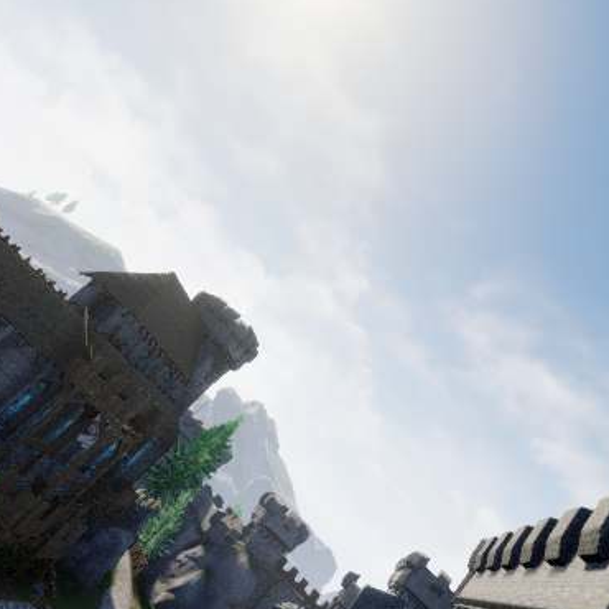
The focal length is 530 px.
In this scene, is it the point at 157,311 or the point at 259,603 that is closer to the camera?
the point at 157,311

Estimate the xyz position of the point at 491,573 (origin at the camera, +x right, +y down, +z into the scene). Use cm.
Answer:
(878, 1260, 2410)

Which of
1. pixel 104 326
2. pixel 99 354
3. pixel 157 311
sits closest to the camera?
pixel 99 354

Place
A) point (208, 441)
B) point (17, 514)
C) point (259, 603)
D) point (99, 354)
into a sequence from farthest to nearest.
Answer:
point (259, 603) → point (208, 441) → point (99, 354) → point (17, 514)

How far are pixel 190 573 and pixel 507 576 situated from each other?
172ft

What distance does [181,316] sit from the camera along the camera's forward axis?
5315 centimetres

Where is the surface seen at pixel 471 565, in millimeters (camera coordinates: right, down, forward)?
(9195, 14299, 28266)

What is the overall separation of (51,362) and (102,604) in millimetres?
28789

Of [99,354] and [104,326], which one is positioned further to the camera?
[104,326]

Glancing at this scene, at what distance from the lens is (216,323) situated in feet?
197

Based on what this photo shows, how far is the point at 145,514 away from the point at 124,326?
2364 centimetres

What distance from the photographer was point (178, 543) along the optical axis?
74942 millimetres

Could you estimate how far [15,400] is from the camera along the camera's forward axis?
117 ft

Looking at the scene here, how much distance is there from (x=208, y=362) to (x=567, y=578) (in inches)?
1895

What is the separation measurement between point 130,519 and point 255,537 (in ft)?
65.3

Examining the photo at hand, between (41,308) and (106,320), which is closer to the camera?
(41,308)

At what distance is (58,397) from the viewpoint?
37.8 m

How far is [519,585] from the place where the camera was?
18.5 meters

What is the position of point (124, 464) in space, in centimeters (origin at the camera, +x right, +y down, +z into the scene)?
(-1716, 1549, 5159)

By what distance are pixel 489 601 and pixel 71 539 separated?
28.8 meters

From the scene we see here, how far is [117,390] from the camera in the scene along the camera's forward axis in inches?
1336

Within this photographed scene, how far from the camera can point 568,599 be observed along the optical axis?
1334cm

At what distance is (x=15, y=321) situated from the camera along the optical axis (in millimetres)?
34437
